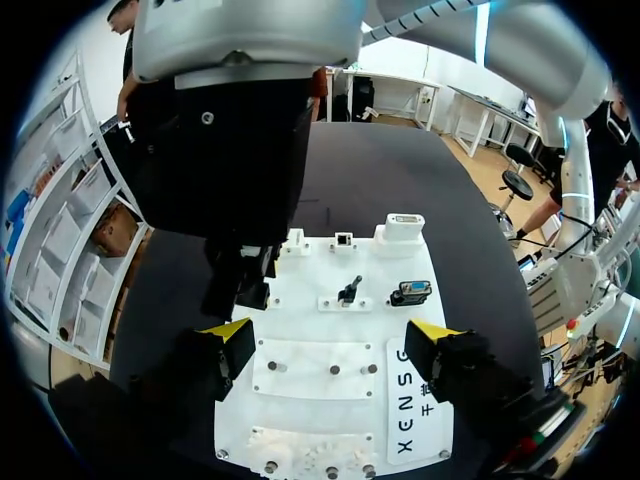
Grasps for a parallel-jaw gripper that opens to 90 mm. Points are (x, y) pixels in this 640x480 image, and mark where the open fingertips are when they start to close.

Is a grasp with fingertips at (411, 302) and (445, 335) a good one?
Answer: No

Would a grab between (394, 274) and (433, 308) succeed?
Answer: No

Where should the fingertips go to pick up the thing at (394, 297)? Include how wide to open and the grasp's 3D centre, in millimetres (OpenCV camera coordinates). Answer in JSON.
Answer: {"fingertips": [[406, 277], [410, 323]], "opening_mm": 56, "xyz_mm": [87, 60, 216]}

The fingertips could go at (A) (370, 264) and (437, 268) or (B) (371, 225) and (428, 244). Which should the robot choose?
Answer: B

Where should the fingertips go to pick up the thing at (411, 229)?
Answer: [[366, 234], [432, 243]]

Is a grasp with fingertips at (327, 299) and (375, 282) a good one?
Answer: Yes

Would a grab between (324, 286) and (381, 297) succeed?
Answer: Yes

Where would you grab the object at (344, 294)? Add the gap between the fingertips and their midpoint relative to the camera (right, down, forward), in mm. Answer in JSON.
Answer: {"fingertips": [[348, 271], [348, 311]], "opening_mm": 45, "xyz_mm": [18, 45, 202]}

